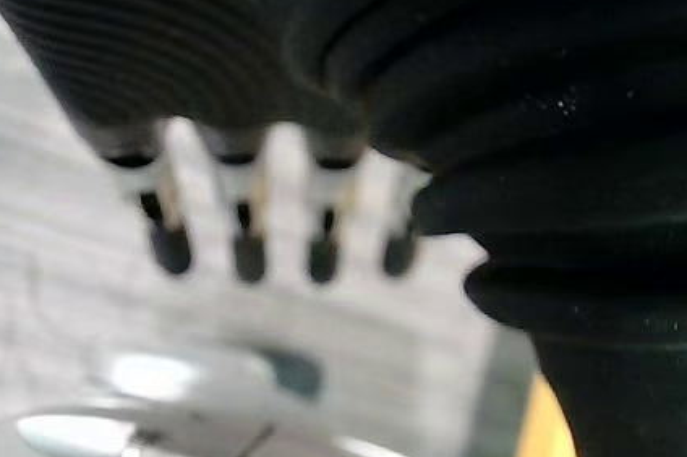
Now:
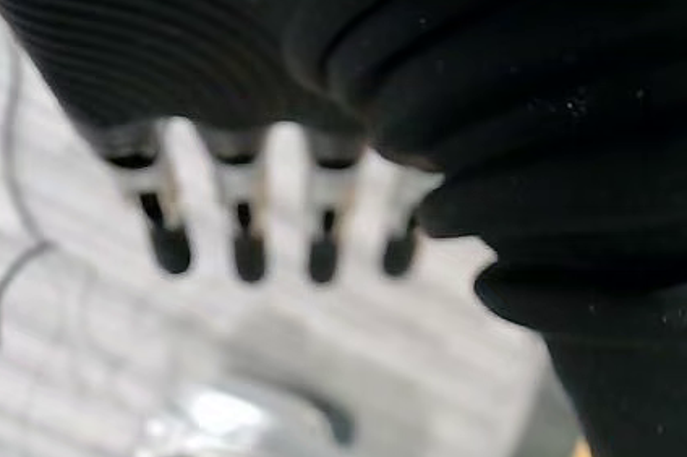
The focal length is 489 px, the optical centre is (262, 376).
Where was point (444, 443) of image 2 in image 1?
[413, 371]
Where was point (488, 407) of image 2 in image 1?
[451, 327]
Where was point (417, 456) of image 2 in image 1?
[387, 388]
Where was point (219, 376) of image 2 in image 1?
[174, 345]
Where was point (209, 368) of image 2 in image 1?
[163, 339]
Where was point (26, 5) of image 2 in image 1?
on the gripper
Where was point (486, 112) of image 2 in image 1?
on the gripper
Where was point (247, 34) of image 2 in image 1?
on the gripper
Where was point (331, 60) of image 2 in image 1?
on the gripper
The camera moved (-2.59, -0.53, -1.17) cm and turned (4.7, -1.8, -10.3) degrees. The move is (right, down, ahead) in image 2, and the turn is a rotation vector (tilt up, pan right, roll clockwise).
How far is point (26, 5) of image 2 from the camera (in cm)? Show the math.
Match in image 1: it moves with the camera, so can't triangulate
Depth by eye ~ 6.6 cm
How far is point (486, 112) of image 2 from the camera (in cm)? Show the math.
Match in image 1: it moves with the camera, so can't triangulate
Depth by eye ~ 5.4 cm
